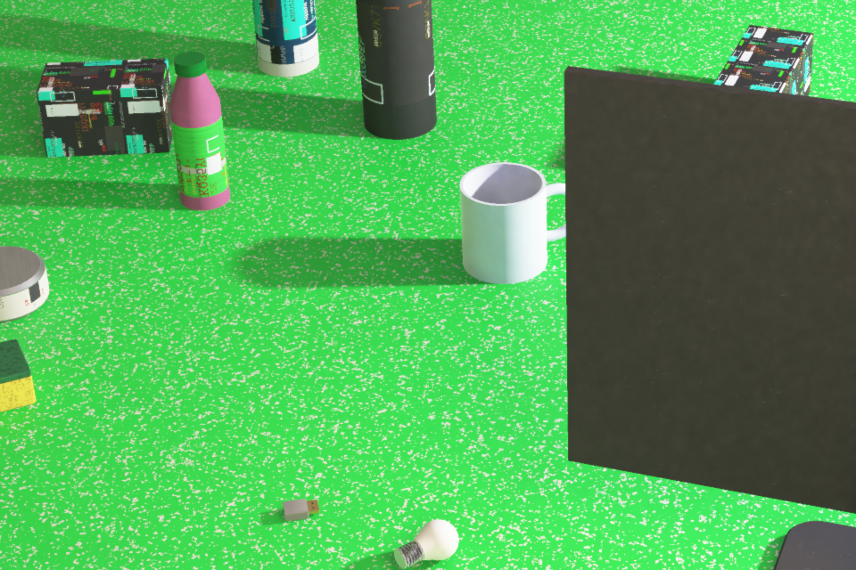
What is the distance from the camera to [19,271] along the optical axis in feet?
6.575

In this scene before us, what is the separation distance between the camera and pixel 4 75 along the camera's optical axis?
95.13 inches

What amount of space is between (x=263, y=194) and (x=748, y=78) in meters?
0.496

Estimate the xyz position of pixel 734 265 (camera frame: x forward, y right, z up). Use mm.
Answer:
(1494, 209, 13)

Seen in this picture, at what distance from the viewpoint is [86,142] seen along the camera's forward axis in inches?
88.38

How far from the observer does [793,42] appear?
224.9 centimetres

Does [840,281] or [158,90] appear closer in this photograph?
[840,281]

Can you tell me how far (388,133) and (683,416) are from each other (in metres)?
0.755

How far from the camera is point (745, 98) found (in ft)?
4.669

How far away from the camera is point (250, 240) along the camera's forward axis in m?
2.099

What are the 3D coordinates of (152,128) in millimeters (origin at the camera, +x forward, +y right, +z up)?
(2236, -280, 160)

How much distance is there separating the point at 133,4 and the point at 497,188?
2.280 feet

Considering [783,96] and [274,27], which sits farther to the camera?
[274,27]

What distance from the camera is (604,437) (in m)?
1.612

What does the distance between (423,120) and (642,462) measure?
0.726m

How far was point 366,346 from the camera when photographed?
1.939 m

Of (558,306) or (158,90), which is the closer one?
(558,306)
